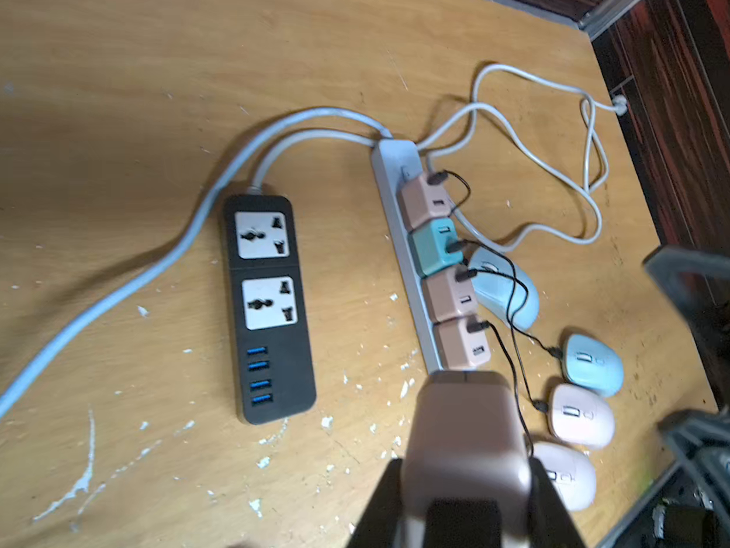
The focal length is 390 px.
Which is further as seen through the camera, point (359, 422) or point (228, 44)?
point (228, 44)

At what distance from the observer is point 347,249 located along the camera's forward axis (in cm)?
38.4

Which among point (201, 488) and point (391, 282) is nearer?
point (201, 488)

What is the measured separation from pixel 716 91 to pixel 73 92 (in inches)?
32.41

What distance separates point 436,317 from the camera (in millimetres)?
353

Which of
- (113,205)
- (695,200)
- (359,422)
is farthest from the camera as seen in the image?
(695,200)

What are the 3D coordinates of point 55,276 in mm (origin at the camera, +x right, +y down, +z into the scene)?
(-191, 0, 306)

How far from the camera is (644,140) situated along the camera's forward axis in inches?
25.51

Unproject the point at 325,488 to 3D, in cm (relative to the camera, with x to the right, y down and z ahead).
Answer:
(-2.6, 15.7, 33.3)

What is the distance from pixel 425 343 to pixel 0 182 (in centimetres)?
31.2

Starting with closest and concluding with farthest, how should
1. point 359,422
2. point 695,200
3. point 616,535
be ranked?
point 359,422 < point 616,535 < point 695,200

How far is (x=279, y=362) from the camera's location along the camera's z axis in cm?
31.1

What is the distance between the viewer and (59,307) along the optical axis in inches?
11.95

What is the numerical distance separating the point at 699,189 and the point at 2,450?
867 millimetres

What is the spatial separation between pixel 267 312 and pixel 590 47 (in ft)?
2.449

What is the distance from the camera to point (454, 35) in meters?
0.514

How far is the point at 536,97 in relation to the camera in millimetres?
559

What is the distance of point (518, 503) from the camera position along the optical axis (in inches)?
2.80

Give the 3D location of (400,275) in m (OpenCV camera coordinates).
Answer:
(0.039, 0.001, 0.400)

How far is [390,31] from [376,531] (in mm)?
508

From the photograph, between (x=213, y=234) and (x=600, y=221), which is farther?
(x=600, y=221)

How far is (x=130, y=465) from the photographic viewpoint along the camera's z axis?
0.975 ft

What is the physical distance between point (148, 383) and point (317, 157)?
8.51 inches
